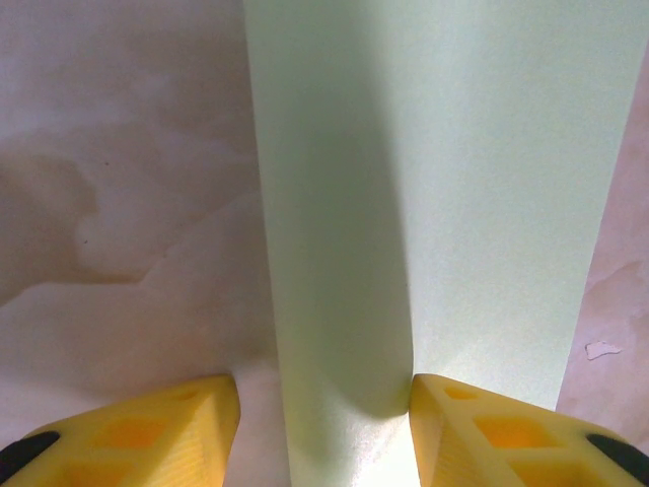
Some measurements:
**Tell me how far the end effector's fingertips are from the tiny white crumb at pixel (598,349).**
About 0.095 m.

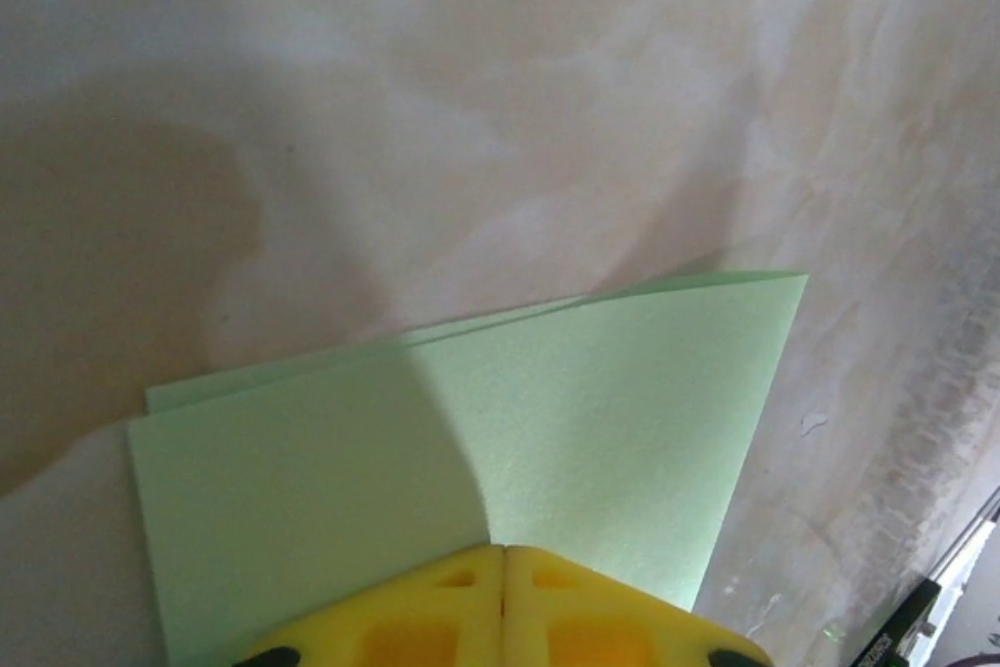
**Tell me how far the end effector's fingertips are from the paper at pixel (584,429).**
About 0.024 m.

